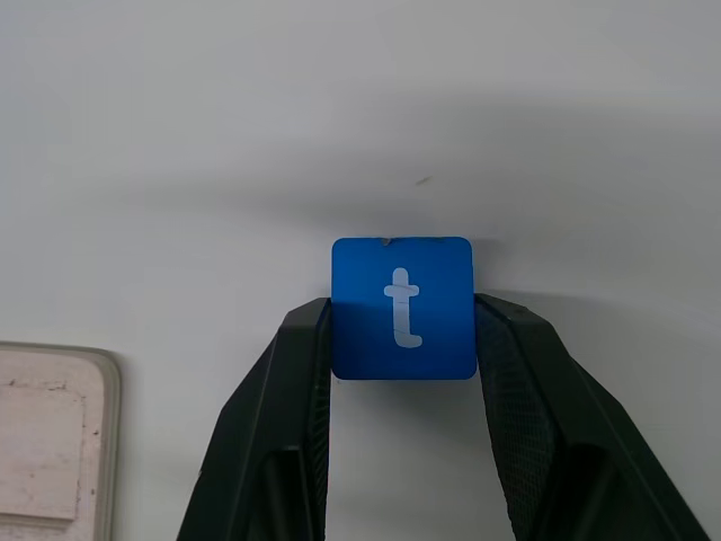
[request] How far off is the surface at (550, 290) from whoever took this picture?
a: 5.5 centimetres
b: 2.6 centimetres
c: 11.8 centimetres
[reply] c: 11.8 centimetres
[request] Check if the surface at (70, 438) is closer to camera than the surface at (435, 268).
a: Yes
b: No
[reply] b: No
[request] depth of the surface at (375, 140)
a: 12.7 centimetres
b: 26.8 centimetres
[reply] a: 12.7 centimetres
[request] Determine whether the surface at (317, 343) is located at a distance greater than 4 centimetres from the camera.
a: Yes
b: No
[reply] a: Yes
[request] Next, the distance between the surface at (375, 140) and the surface at (579, 399).
a: 1.9 centimetres
b: 4.1 centimetres
c: 8.8 centimetres
[reply] c: 8.8 centimetres
